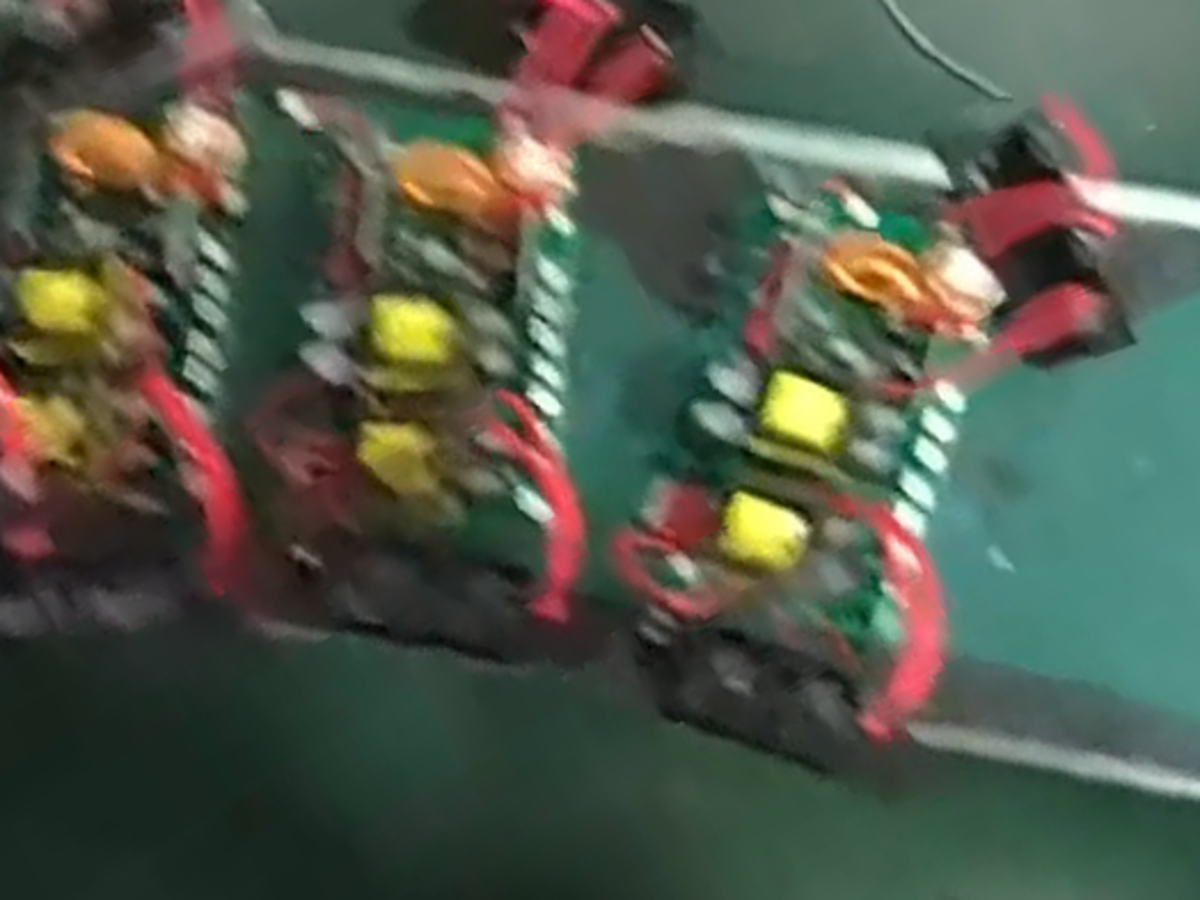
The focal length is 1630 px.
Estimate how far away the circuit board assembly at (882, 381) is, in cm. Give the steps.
Endpoints: (1056, 100), (700, 729)
Physical size: about 33.4 cm
Size in pixels = sqrt((1056 - 700)^2 + (729 - 100)^2) = 723 px
Depth = focal length * physical size / size in pixels = 1630 * 33.4 / 723 = 75.3 cm
